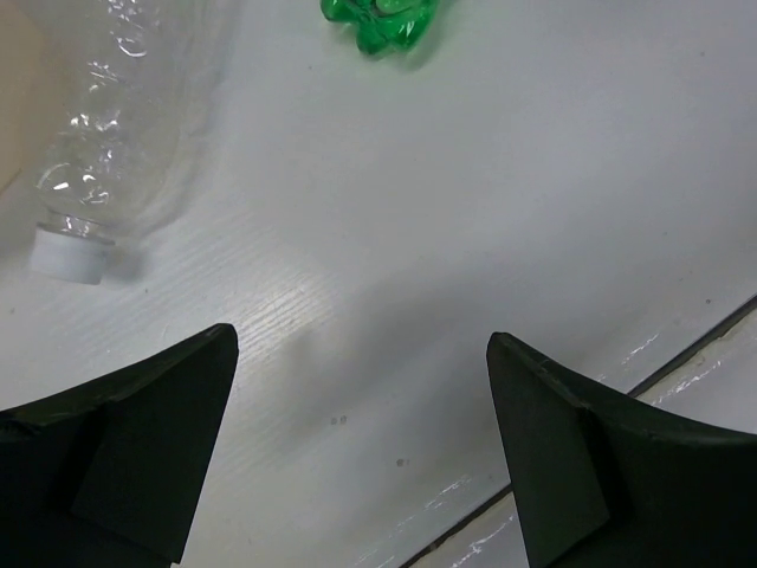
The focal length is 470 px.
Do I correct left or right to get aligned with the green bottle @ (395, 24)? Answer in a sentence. The green bottle @ (395, 24) is positioned to the gripper's right.
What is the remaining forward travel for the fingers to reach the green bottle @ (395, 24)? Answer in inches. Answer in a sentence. Along the tool axis, the green bottle @ (395, 24) sits beyond the tool tip by 7.1in.
